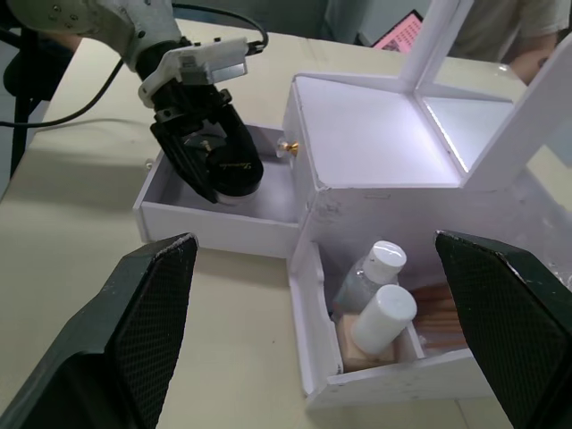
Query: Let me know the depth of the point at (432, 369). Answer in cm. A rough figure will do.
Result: Looks like 21 centimeters.
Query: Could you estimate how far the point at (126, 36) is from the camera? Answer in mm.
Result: Around 283 millimeters.
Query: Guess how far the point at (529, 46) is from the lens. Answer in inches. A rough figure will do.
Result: 34 inches or so.
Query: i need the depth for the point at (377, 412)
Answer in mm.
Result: Estimated at 266 millimeters.
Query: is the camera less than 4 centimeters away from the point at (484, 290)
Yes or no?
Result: no
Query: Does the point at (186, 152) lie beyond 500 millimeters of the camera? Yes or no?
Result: no
